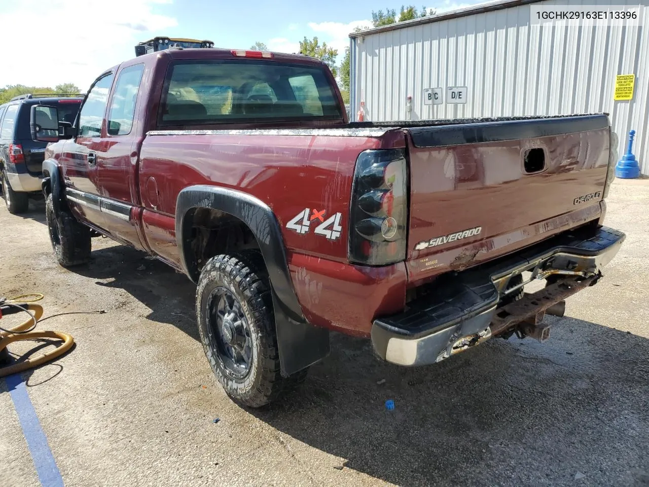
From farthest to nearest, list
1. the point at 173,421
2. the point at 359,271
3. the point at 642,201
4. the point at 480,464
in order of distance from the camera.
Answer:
the point at 642,201 > the point at 173,421 > the point at 480,464 > the point at 359,271

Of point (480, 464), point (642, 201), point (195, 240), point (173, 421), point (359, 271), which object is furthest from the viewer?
point (642, 201)

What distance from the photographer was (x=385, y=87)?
14.0 meters

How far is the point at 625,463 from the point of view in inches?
89.8

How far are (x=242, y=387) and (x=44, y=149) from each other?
25.4 feet

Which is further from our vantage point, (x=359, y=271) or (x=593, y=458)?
(x=593, y=458)

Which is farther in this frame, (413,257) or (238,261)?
(238,261)

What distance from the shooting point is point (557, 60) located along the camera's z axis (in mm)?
10586

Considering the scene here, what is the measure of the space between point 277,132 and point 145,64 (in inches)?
72.5

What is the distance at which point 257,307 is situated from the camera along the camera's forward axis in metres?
2.49

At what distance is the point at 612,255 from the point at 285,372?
6.72 ft

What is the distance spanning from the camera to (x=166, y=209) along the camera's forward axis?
10.6 feet

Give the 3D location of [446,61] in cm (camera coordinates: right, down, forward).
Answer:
(311, -465, 1234)

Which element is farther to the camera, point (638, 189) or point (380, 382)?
point (638, 189)

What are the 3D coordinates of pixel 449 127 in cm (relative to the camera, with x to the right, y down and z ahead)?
(53, -49, 204)

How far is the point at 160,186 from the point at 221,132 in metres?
0.75

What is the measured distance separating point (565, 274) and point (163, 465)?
2.45 meters

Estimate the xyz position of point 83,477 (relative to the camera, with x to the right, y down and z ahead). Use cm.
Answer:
(-116, 113, 234)

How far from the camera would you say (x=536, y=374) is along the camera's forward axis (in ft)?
10.1

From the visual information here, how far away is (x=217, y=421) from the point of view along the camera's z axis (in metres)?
2.73

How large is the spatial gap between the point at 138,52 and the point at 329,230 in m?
8.55

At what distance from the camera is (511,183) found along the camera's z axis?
2.32 metres

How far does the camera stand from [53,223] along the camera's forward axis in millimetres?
5594
